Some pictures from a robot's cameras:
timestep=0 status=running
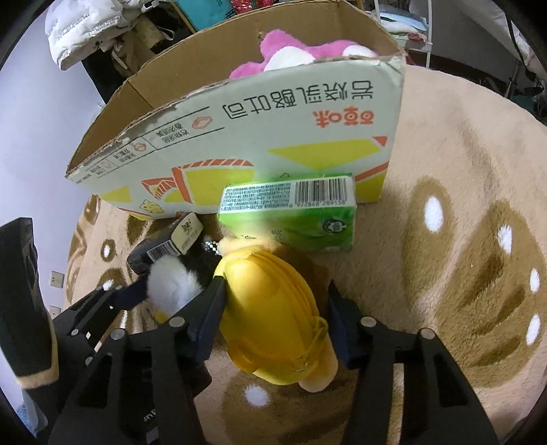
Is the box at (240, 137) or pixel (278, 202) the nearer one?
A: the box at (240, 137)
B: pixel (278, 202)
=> A
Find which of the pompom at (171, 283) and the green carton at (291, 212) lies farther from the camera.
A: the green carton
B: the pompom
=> B
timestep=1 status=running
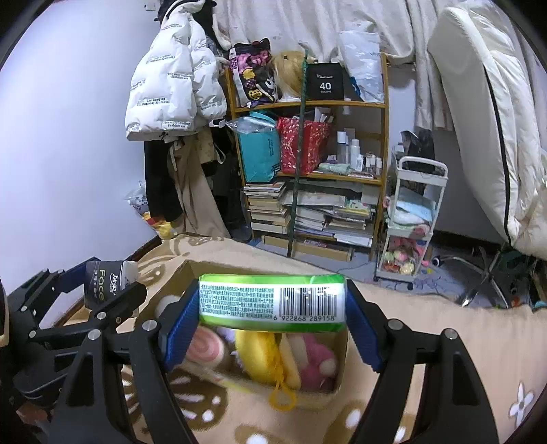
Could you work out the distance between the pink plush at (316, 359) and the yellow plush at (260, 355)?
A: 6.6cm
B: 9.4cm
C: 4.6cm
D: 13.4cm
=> A
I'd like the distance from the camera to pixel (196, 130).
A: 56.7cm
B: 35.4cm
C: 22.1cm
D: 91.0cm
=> D
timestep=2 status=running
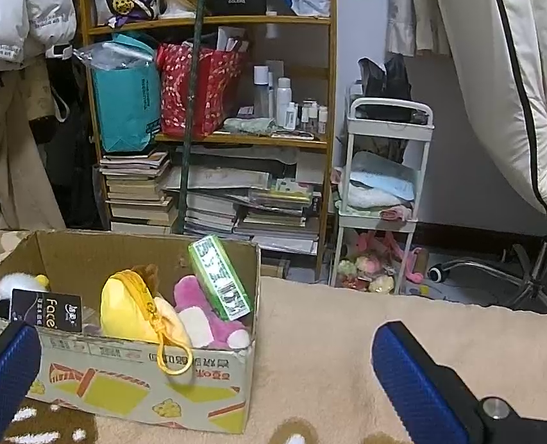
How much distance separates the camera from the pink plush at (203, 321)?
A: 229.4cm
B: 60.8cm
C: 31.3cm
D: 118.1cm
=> C
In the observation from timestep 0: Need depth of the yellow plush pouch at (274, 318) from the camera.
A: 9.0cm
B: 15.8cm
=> A
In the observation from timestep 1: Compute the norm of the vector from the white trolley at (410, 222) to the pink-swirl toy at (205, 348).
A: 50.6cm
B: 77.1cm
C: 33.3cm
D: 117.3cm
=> B
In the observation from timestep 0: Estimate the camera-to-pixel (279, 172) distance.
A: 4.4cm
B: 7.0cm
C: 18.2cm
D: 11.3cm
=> D
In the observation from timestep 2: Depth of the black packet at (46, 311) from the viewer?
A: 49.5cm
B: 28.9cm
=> B
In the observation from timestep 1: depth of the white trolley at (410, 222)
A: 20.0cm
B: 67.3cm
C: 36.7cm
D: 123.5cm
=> B
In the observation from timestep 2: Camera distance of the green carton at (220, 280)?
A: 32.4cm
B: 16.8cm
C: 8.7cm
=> A
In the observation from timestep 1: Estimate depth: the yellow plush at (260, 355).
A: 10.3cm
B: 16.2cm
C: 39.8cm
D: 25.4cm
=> B
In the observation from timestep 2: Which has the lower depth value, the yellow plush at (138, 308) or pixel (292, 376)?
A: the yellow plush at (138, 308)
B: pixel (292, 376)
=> A
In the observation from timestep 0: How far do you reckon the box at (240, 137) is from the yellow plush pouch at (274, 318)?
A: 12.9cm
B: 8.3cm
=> B
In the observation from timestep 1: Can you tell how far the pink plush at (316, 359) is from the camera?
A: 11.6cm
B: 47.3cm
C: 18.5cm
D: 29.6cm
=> C
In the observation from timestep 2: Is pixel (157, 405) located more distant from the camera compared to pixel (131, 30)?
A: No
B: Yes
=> A
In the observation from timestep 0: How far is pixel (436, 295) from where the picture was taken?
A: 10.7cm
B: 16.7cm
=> A
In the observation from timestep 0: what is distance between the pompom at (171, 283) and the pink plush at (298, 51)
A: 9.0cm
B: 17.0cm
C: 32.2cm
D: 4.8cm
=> B
